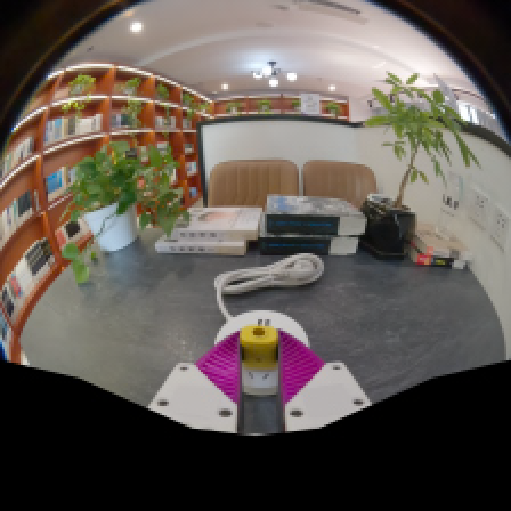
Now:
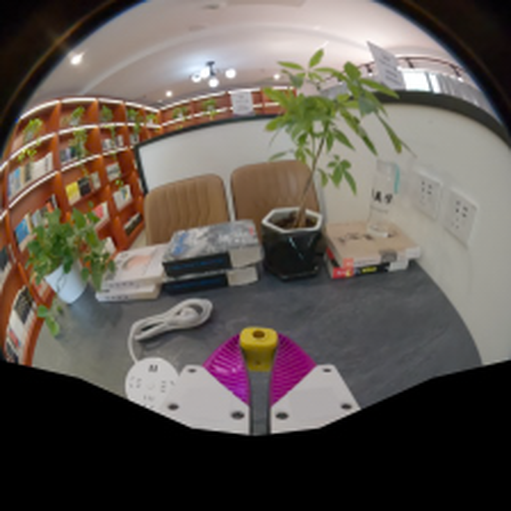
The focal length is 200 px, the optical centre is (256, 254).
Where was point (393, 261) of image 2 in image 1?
[456, 258]
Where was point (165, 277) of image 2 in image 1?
[263, 232]
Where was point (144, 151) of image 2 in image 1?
[207, 130]
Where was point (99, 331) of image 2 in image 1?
[155, 283]
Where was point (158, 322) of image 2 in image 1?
[258, 275]
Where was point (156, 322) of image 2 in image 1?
[254, 275]
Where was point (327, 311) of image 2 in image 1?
[418, 287]
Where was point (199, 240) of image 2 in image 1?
[303, 204]
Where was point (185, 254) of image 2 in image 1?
[293, 211]
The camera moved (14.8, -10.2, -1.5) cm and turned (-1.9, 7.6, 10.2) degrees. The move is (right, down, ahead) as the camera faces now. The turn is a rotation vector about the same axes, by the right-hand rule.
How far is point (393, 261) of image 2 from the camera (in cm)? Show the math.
In image 1: (456, 258)
Lens distortion: too large to triangulate
Depth ≈ 37.1 cm
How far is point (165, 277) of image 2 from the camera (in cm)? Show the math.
In image 1: (263, 232)
Lens distortion: too large to triangulate
Depth ≈ 39.8 cm
